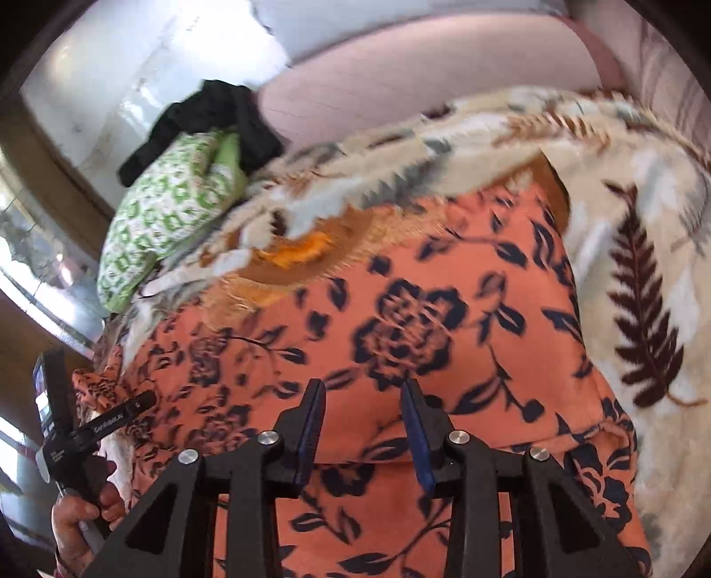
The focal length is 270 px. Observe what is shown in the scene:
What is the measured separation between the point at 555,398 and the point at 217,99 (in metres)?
0.66

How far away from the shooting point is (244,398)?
18.6cm

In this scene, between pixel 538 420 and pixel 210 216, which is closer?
pixel 538 420

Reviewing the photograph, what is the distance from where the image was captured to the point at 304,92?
351 mm

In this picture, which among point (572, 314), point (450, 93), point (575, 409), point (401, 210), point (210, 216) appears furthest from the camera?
point (210, 216)

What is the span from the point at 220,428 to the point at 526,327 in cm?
21.7

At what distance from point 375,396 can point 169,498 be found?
0.12m

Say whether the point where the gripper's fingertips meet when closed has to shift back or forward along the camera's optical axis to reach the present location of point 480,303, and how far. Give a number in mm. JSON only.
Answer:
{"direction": "forward", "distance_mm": 21}

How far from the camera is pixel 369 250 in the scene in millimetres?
227

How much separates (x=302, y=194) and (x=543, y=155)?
12.38 inches

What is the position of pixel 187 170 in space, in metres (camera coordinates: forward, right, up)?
(0.353, -0.297, 0.245)

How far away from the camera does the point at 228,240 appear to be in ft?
1.22

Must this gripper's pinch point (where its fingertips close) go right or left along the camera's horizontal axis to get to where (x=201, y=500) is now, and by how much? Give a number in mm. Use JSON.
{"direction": "left", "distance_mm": 42}

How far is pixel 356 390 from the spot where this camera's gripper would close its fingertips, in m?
0.03

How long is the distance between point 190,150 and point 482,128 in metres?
0.49

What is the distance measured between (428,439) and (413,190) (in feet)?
0.82

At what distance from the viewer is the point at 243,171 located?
1.415ft

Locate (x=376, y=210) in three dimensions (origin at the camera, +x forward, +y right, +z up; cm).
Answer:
(25.7, 1.6, 10.1)

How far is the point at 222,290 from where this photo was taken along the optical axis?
286mm

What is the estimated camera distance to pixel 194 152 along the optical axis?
36.7 centimetres

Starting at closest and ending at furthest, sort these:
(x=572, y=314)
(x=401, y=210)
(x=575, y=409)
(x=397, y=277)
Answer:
(x=575, y=409), (x=572, y=314), (x=397, y=277), (x=401, y=210)

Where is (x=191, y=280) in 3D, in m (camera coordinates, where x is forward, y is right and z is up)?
(0.373, -0.269, 0.052)

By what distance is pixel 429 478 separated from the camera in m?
0.07

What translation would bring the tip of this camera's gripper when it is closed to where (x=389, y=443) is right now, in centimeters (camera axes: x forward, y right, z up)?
(0.2, 1.4, -3.2)

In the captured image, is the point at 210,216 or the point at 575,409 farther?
the point at 210,216

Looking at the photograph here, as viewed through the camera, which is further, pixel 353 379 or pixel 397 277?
pixel 397 277

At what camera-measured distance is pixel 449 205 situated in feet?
0.72
